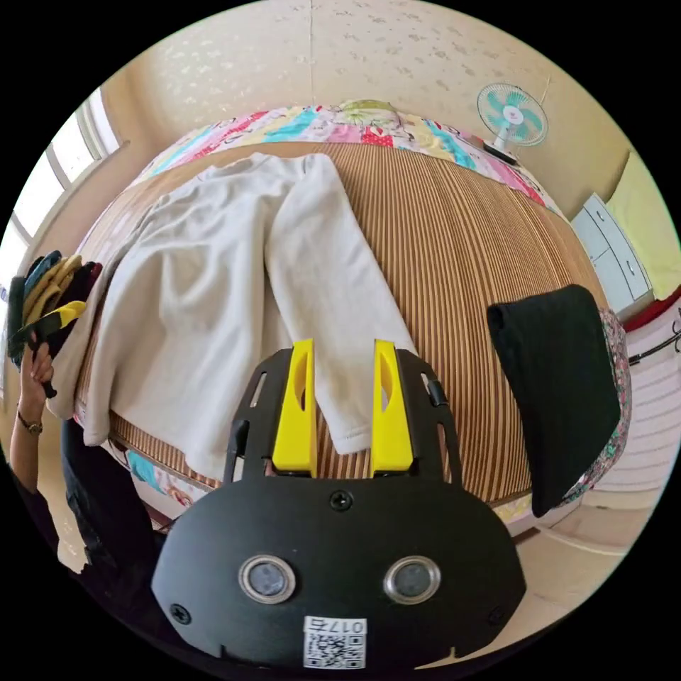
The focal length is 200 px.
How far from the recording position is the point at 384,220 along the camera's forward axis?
31.3 centimetres

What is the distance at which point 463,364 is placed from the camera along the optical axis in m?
0.239

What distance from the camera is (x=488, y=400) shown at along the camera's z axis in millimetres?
227

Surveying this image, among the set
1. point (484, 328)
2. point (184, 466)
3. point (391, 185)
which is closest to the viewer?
point (184, 466)

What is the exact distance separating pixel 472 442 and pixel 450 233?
14.22 inches

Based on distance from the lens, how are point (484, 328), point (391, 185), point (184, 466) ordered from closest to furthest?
point (184, 466)
point (484, 328)
point (391, 185)

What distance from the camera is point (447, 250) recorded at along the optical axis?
0.298 m

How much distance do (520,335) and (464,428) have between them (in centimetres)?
15.9

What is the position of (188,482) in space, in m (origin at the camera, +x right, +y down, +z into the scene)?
(-0.201, 0.175, 0.179)

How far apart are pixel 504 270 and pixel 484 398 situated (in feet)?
0.850

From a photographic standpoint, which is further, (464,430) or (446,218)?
(446,218)

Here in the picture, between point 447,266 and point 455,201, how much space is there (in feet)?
0.813

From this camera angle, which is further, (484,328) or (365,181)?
(365,181)

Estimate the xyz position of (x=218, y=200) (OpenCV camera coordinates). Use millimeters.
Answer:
(-267, -322, 313)

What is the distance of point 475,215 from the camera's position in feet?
1.127

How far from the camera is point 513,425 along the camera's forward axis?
0.214 meters

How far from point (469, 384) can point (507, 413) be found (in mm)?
84

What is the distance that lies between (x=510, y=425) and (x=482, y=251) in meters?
0.315

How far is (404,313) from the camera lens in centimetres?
25.7

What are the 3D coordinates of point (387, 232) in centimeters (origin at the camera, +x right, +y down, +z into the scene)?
(8.0, -20.0, 30.5)

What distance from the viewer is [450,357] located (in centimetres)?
24.2

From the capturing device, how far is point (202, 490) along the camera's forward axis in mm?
177

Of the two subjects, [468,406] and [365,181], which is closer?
[468,406]
